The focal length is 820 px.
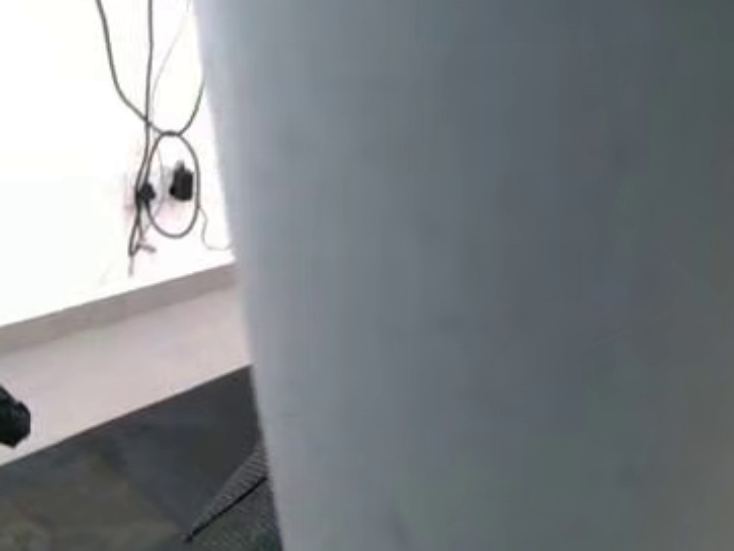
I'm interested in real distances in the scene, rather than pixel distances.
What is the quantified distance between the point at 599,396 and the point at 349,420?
1.6 centimetres

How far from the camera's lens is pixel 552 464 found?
0.049m

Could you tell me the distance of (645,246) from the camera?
0.042 m

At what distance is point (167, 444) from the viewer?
0.363 metres

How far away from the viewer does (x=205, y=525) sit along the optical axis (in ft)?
0.269

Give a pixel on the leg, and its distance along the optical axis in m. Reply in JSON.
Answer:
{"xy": [615, 288], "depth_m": 0.043}

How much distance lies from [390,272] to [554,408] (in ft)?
0.041

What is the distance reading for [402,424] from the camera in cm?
5.1

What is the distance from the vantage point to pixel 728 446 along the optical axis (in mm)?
46

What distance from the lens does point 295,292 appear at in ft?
0.173

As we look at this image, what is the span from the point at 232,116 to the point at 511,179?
0.060 feet

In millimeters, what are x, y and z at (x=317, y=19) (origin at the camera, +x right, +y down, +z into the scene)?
(-3, -14, 44)

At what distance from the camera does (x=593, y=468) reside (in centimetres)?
4.8

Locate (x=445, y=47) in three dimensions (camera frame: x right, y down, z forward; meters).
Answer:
(0.004, -0.012, 0.042)
